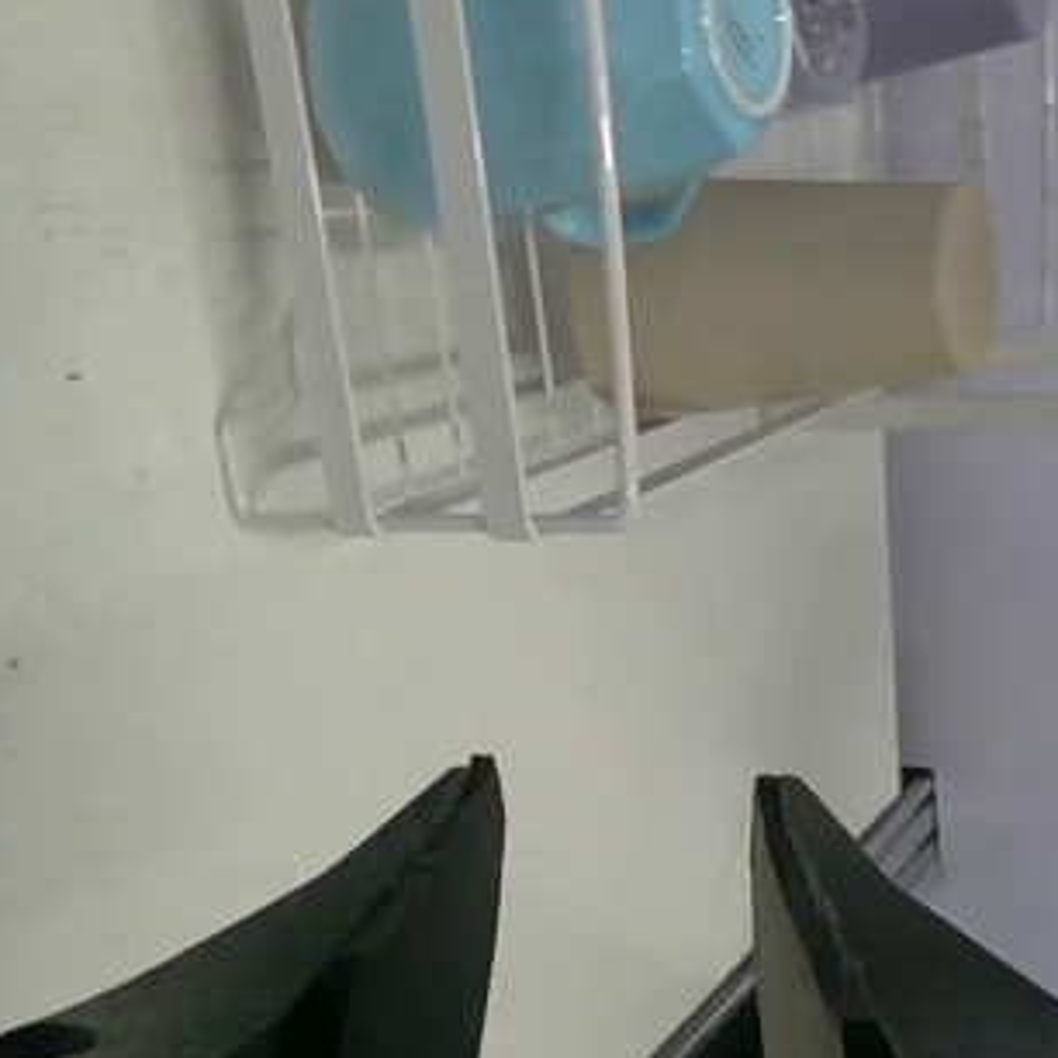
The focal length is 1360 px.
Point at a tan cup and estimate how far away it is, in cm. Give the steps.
Location: (793, 285)
Endpoints: (806, 185), (820, 396)
Span in pixels = √((820 - 806)² + (396 - 185)²) = 211 px
Real span ≈ 6.8 cm
Distance from the camera = focal length × real span / span in pixels = 1360 × 6.8 / 211 = 43.8 cm
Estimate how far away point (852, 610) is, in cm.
82.0
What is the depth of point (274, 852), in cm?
42.4
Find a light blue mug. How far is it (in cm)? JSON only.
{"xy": [700, 32], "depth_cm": 32.0}
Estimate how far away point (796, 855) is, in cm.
11.4
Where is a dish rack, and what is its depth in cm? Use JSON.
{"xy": [416, 402], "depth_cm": 46.9}
